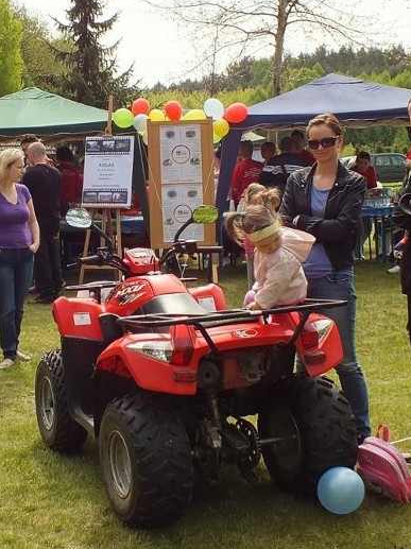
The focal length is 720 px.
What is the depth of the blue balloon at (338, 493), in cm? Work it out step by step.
Opposite edges: (316, 491), (365, 491)
True span: about 20.6 cm
Span in pixels = 365 - 316 = 49 px
Depth = focal length * true span / span in pixels = 720 * 20.6 / 49 = 302.7 cm
